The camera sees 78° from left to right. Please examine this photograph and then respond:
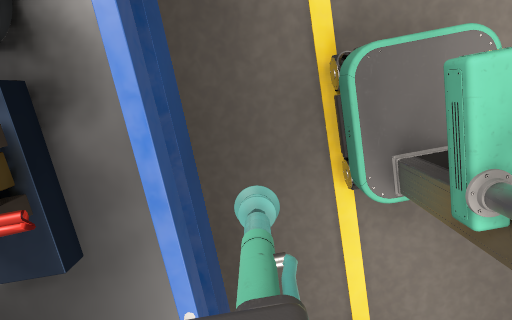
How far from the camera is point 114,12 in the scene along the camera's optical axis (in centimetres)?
38.3

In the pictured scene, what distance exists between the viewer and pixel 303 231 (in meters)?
1.414

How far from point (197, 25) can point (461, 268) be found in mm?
1562

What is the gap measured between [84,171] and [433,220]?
1.410 m

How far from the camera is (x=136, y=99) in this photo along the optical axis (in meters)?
0.405

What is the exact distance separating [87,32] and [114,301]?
1.385 ft

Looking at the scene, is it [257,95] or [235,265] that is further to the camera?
[235,265]

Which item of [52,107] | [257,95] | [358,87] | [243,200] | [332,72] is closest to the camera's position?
[243,200]

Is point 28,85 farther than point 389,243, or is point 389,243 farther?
point 389,243

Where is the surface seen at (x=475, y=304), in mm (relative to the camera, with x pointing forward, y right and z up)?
(1486, 1030, -678)

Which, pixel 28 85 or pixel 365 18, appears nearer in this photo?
pixel 28 85

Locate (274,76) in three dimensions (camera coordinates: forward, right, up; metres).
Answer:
(1.267, 0.074, 0.334)

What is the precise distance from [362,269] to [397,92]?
832 mm

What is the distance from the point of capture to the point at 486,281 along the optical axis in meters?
1.458

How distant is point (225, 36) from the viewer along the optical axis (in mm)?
1236

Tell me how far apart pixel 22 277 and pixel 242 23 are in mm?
1074

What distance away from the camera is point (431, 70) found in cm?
100.0

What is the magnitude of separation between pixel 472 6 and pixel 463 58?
0.907 m

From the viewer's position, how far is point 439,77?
3.296ft

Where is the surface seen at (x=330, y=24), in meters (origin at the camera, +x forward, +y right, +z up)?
(1.210, 0.285, 0.518)

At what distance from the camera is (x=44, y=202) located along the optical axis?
1.460 feet

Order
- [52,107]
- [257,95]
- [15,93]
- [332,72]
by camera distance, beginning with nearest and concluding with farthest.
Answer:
1. [15,93]
2. [52,107]
3. [332,72]
4. [257,95]

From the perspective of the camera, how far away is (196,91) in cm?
128.4
